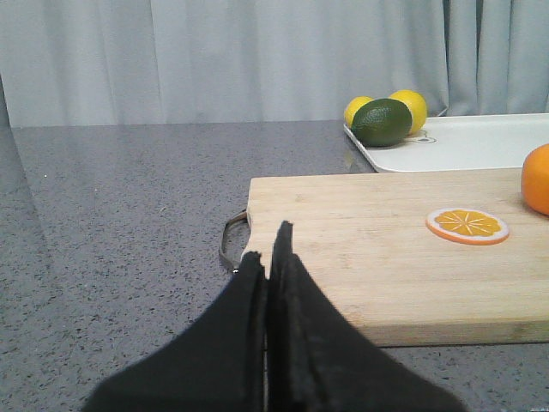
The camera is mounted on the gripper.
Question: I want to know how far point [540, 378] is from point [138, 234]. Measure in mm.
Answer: Approximately 299 mm

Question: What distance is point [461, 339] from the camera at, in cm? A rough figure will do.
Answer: Approximately 23 cm

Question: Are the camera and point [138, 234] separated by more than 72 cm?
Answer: No

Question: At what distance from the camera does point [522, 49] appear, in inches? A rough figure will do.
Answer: Approximately 29 in

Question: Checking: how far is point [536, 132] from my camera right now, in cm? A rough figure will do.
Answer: Approximately 63 cm

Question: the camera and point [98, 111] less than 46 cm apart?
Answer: No

